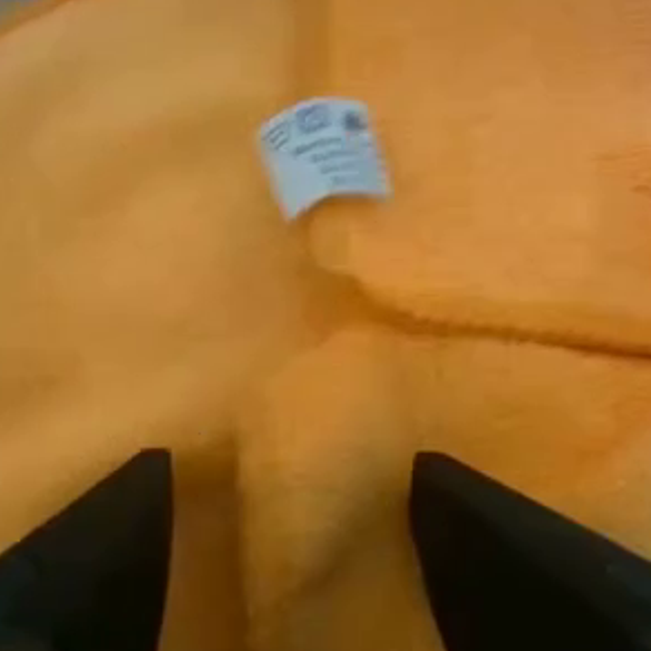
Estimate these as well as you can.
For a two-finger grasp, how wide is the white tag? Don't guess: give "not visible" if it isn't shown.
roughly 21 mm
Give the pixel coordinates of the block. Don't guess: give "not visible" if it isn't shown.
not visible
